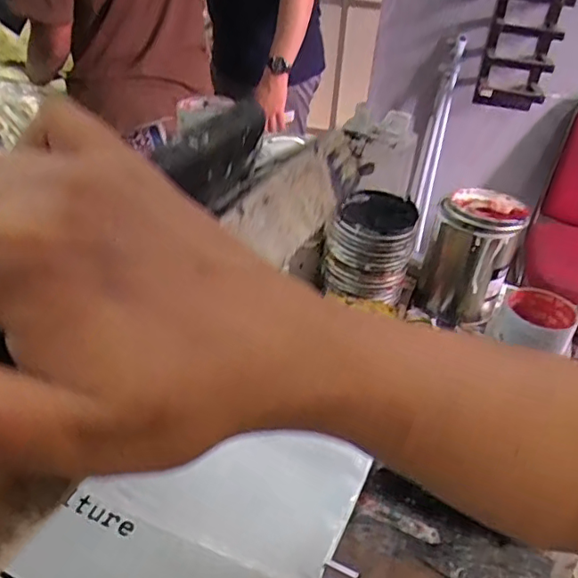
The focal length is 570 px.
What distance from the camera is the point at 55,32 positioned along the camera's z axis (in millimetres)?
1274

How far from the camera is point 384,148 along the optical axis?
74.2cm

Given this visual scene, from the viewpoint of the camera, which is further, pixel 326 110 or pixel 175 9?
pixel 326 110

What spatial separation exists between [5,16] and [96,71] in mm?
482

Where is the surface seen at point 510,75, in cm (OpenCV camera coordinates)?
(64.8, -62.4, 166.1)

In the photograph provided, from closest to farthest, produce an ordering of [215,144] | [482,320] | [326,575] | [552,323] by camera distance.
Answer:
[215,144], [326,575], [552,323], [482,320]

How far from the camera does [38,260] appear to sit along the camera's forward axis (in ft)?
0.458

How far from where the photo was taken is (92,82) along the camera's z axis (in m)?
1.339

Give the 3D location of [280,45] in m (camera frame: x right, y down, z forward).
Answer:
(-0.020, -0.609, 1.427)

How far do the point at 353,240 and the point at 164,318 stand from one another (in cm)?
53.8

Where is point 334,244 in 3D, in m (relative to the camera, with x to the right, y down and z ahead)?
(0.057, -0.055, 0.706)

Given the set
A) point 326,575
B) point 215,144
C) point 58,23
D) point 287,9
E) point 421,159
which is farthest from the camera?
point 421,159

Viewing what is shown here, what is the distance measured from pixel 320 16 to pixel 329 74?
0.238 meters

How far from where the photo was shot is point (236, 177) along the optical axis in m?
0.296

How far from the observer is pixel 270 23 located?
54.96 inches

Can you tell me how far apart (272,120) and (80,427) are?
1531mm

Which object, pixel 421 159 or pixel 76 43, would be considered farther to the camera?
pixel 421 159

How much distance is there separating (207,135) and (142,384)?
0.145m

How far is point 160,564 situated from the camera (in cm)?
45.2

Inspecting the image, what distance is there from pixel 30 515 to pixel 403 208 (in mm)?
605

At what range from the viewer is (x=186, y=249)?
0.174 m

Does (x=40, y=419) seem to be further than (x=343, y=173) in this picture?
No

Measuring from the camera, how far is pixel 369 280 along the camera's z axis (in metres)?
0.706
